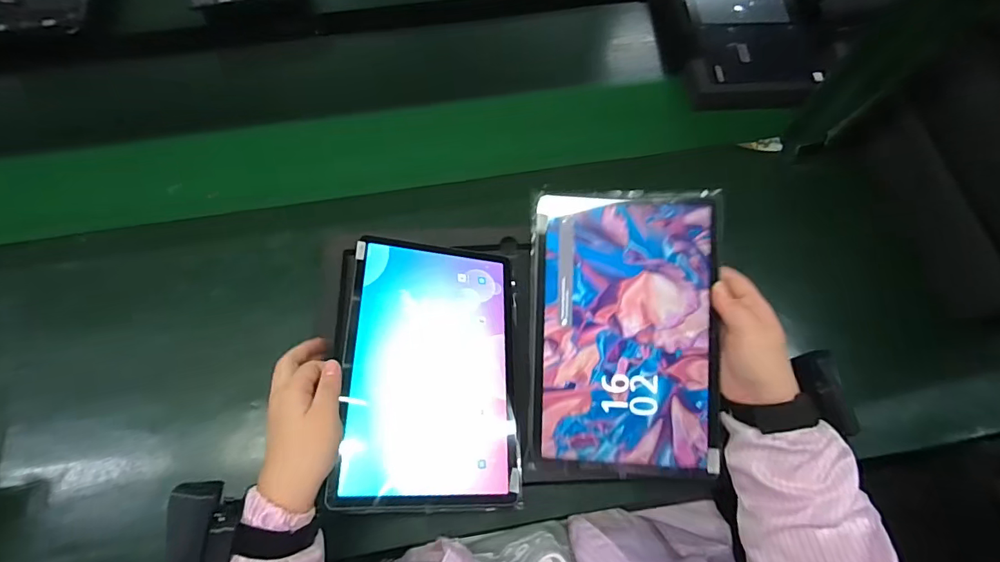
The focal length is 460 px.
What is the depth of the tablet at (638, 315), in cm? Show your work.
Endpoints: (626, 191), (626, 473)
Real size ≈ 26.2 cm
Apparent size = 473 − 191 = 282 px
Depth = focal length × real size / apparent size = 460 × 26.2 / 282 = 42.7 cm
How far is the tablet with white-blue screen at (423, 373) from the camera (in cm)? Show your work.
Endpoints: (423, 243), (423, 511)
Real size ≈ 26.0 cm
Apparent size = 511 − 243 = 268 px
Depth = focal length × real size / apparent size = 460 × 26.0 / 268 = 44.6 cm
